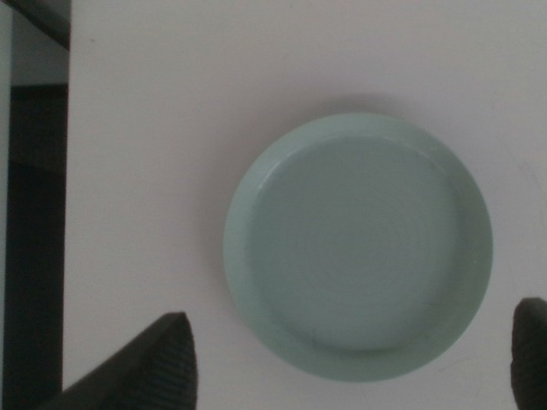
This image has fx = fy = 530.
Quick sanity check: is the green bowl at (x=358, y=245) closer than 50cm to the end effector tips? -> yep
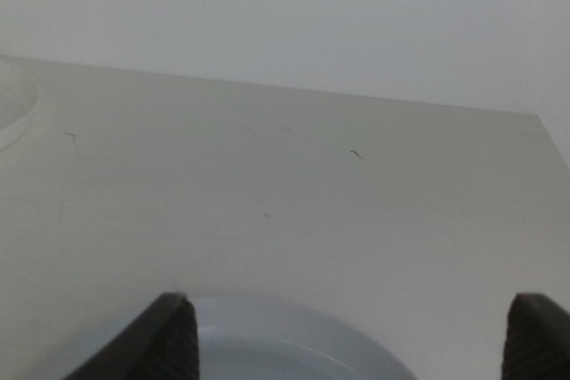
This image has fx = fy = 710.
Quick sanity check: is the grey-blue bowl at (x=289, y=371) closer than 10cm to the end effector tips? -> nope
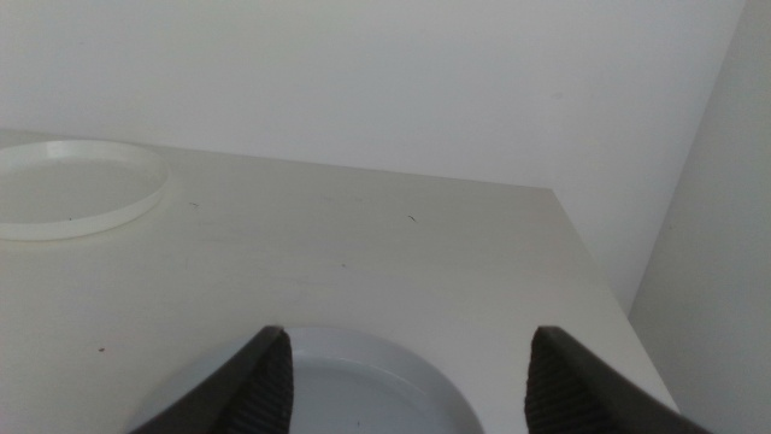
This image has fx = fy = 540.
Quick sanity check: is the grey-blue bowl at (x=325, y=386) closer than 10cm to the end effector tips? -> nope
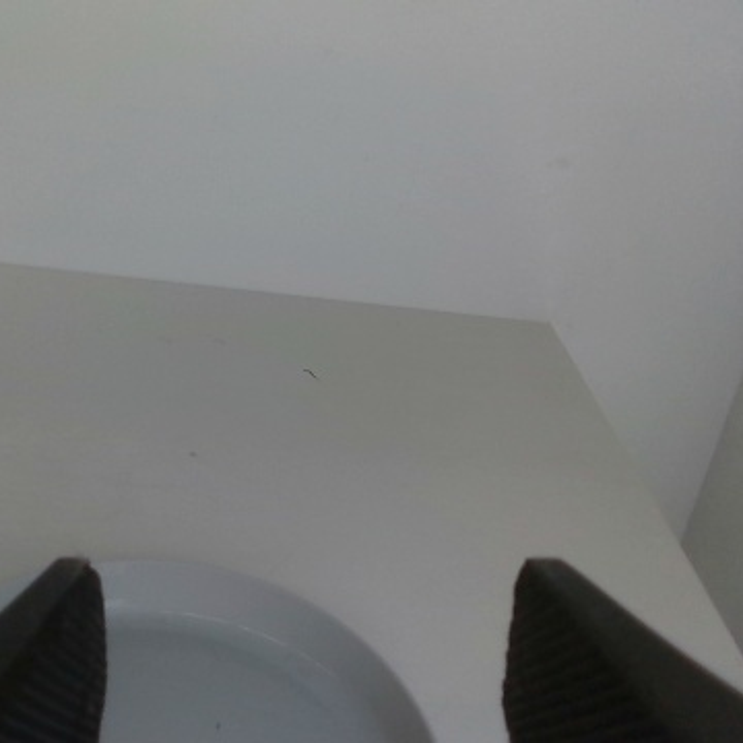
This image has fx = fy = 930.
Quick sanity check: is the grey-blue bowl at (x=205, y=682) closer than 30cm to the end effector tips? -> yep
